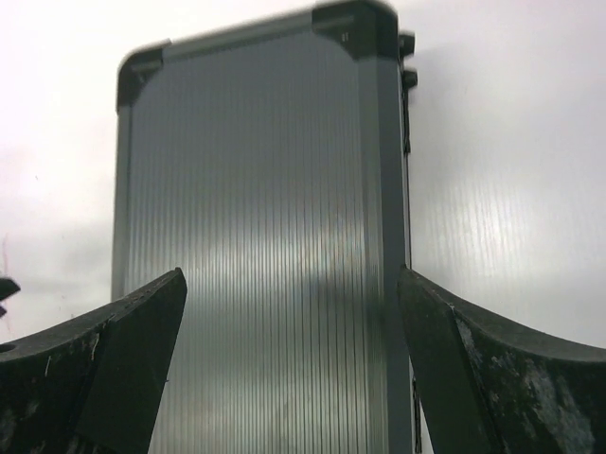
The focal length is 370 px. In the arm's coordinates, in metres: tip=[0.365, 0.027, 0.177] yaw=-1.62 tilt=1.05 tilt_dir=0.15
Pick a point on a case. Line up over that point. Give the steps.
Case: pixel (261, 177)
Going straight down, the gripper lands at: (332, 279)
Gap right in the picture: about -0.043 m
Gap up in the picture: about 0.063 m
Picture right, in the arm's axes = (cos(yaw), sin(yaw)) = (cos(-1.62), sin(-1.62)) = (-0.049, -0.999)
Picture up, in the arm's axes = (-sin(yaw), cos(yaw)) = (0.999, -0.049)
Move = gap right * picture right + gap up * picture up = -0.043 * (-0.049, -0.999) + 0.063 * (0.999, -0.049) = (0.065, 0.040) m
New position = tip + move = (0.365, 0.027) + (0.065, 0.040) = (0.430, 0.067) m
Distance to move = sqrt(0.065^2 + 0.040^2) = 0.076 m
Lined up already (within 0.02 m)? 0.076 >= 0.02, so no
